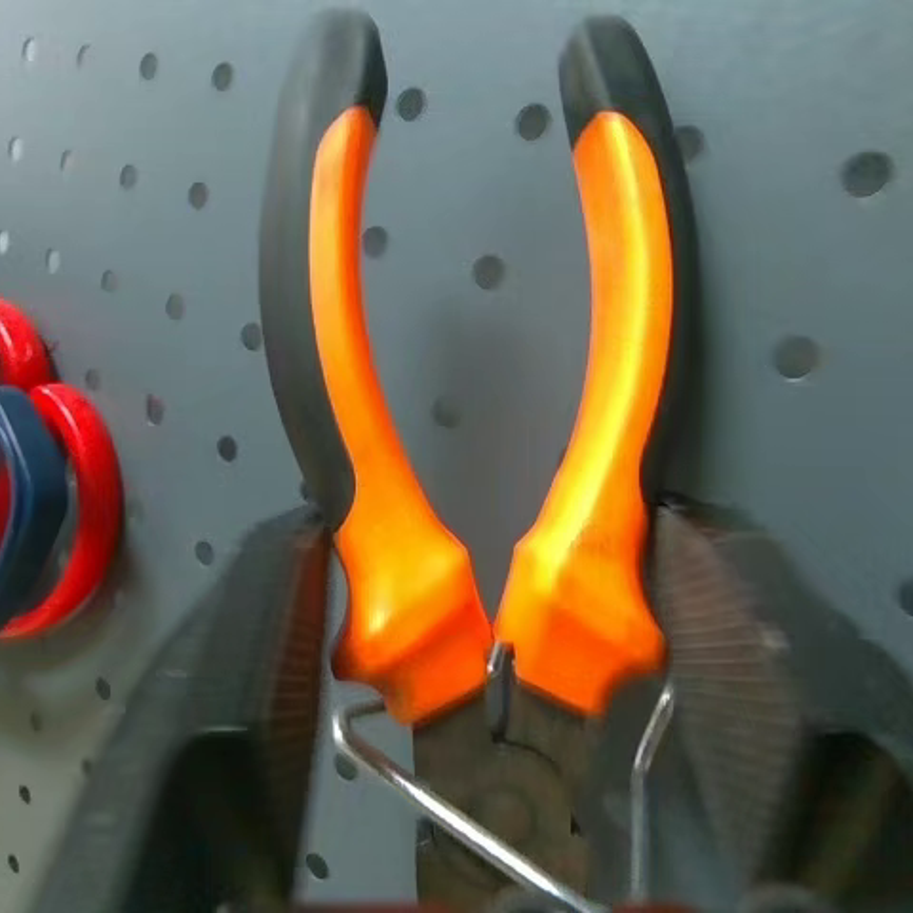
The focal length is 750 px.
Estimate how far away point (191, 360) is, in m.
0.172
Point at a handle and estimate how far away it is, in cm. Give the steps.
Location: (415, 636)
Edges: (296, 56), (420, 720)
Size in pixels = √((420 − 296)² + (720 − 56)²) = 675 px
True size ≈ 8.5 cm
Depth = focal length × true size / size in pixels = 750 × 8.5 / 675 = 9.4 cm
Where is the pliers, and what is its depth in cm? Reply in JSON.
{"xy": [575, 632], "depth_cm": 8.9}
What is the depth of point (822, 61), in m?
0.107
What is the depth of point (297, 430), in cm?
9.5
